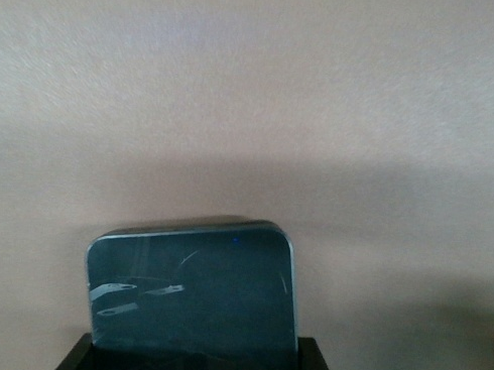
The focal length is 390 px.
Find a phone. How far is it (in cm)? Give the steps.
Pixel: (193, 300)
Edges: (94, 343), (295, 333)
Span in pixels = sqrt((295 - 94)**2 + (343 - 333)**2) = 201 px
Actual span ~ 7.4 cm
Depth = focal length * actual span / span in pixels = 390 * 7.4 / 201 = 14.4 cm
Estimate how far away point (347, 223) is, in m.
0.16
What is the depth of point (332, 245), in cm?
16.5
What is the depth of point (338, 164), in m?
0.16
